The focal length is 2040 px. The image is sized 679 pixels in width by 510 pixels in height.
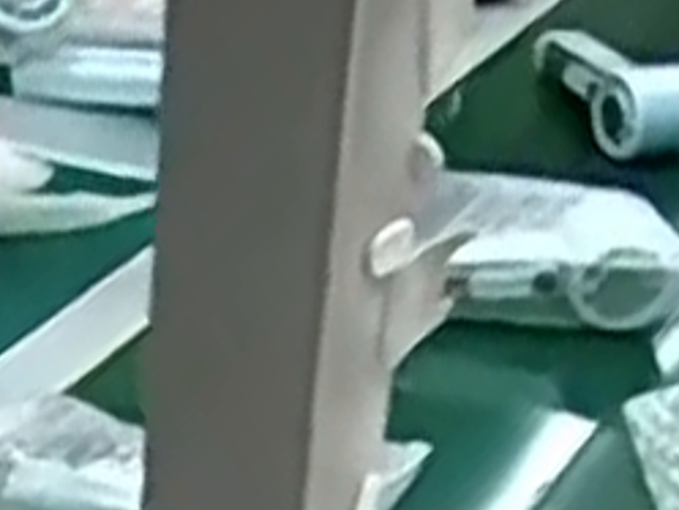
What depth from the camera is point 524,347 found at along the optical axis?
45.73 inches

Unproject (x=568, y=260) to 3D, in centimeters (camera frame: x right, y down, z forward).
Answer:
(12.4, 0.3, 110.7)

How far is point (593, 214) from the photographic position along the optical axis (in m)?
1.134

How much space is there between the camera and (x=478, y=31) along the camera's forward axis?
4.858ft

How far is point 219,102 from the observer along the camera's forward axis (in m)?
0.365

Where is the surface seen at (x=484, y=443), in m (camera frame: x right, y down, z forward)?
(0.087, 0.113, 1.220)

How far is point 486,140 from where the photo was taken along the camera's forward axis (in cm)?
152.6

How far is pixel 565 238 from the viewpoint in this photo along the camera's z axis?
3.691 ft

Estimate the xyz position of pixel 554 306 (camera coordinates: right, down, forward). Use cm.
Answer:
(11.8, 2.9, 112.5)

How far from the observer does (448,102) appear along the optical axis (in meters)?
1.517

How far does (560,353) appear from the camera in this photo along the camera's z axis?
1155mm

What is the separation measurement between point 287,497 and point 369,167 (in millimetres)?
70

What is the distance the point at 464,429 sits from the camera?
122.0 centimetres
